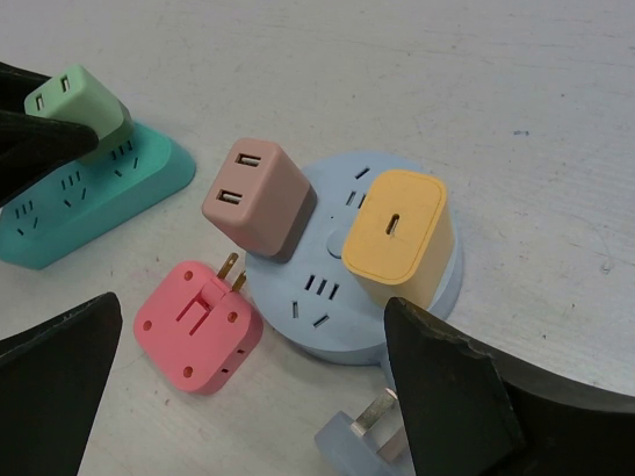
Q: If the round light-blue power strip is going to bump into the pink adaptor by moving sideways, it has to move which way in the picture, left or right?
A: left
Q: If a robot misplaced the pink adaptor onto the round light-blue power strip's location, which direction in the image fixes it, right or left?
A: left
Q: If you nudge a selection box from the dusty-pink USB charger near x=258, y=199 to the yellow charger near x=397, y=239 on this image using arrow keys, do you press left or right?
A: right
Q: Reading the picture like a line of English text, which of the dusty-pink USB charger near x=258, y=199 or the yellow charger near x=397, y=239 would you reach first?
A: the dusty-pink USB charger
